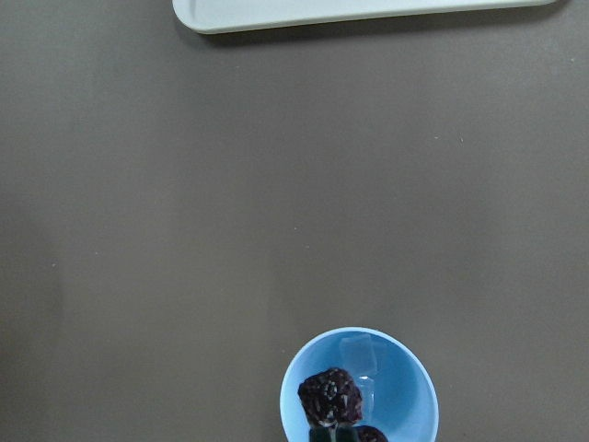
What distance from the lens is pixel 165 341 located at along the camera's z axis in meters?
0.324

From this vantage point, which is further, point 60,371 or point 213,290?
point 60,371

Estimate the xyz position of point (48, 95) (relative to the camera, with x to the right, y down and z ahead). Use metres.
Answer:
(-0.221, -0.111, 0.380)

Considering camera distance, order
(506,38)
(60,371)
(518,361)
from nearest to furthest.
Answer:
1. (518,361)
2. (506,38)
3. (60,371)

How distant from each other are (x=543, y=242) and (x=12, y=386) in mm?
420

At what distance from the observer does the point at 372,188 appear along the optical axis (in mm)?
303

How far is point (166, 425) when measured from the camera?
31.6 cm

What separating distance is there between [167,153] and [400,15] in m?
0.207

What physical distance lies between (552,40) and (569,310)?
0.179 meters

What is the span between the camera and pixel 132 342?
330mm

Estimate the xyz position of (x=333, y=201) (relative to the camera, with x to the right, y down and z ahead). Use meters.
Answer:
(0.027, -0.013, 0.308)

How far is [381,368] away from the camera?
27.1 cm

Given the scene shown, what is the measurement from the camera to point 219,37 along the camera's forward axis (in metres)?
0.347

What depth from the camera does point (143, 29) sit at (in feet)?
1.198

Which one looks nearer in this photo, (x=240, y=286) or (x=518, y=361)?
(x=518, y=361)

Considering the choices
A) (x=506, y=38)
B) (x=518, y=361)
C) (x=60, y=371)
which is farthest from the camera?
(x=60, y=371)

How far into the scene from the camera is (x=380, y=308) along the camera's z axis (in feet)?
0.954

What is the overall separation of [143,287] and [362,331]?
7.59 inches

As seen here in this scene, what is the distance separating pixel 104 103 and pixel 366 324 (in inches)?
11.12

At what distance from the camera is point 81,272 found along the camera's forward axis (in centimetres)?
34.9

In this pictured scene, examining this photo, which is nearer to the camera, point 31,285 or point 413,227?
point 413,227

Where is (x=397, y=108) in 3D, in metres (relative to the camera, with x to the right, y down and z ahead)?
(0.073, -0.080, 0.306)

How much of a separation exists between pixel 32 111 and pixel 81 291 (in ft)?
0.561
